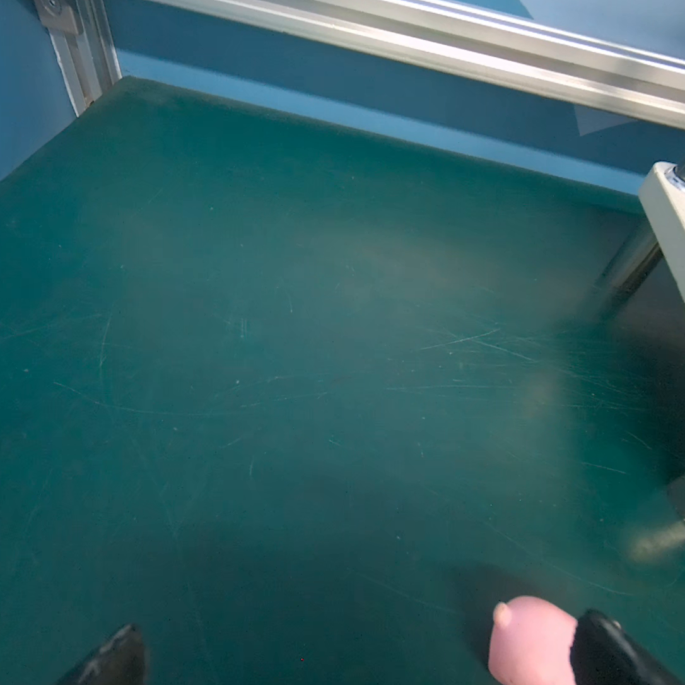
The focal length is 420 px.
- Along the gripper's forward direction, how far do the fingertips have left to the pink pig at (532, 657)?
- I'd say 0.9 inches.
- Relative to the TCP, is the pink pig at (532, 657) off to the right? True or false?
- true
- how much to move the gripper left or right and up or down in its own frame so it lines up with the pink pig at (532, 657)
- Move 2.2 inches right and 1.5 inches down.
